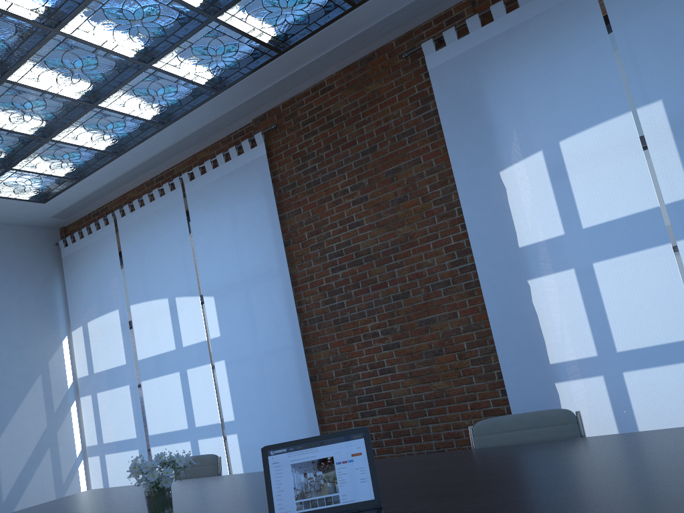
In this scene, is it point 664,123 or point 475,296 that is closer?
point 664,123

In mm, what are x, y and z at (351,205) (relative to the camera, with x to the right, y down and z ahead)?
(81, -673, 5328)

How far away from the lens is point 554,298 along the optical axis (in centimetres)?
421

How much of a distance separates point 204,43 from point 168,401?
386 centimetres

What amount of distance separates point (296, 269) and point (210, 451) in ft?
7.19

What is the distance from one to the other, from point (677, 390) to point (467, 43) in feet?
9.62

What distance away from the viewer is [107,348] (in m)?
7.27

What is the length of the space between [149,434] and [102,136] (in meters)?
3.32

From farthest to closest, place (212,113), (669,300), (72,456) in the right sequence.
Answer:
(72,456) → (212,113) → (669,300)

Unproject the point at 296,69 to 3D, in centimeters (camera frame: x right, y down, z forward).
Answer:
(-41, -187, 526)

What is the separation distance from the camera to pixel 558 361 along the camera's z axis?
13.8 ft

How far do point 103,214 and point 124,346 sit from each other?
175 centimetres

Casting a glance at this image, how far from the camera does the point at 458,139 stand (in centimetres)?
466

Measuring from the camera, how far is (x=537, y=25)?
432 centimetres

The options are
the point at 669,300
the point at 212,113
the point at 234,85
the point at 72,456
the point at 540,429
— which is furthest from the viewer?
the point at 72,456

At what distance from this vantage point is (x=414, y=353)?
194 inches

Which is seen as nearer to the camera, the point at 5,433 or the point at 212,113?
the point at 212,113

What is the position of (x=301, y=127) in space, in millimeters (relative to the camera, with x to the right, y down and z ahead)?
(-387, -1459, 5674)

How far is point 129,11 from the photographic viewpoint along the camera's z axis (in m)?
4.09

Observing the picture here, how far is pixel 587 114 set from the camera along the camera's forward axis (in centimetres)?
411

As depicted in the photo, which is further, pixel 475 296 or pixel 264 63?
pixel 264 63

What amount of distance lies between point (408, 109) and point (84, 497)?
3917mm

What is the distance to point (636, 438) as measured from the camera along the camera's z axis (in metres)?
2.32
